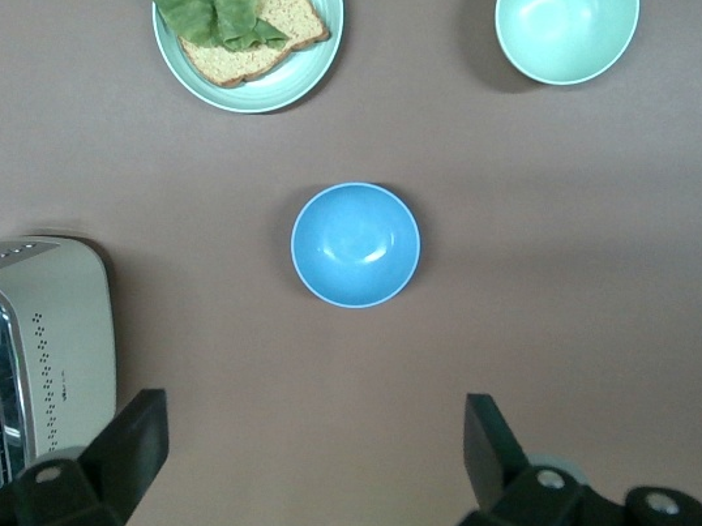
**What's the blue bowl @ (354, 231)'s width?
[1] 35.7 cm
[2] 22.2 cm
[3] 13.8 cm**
3

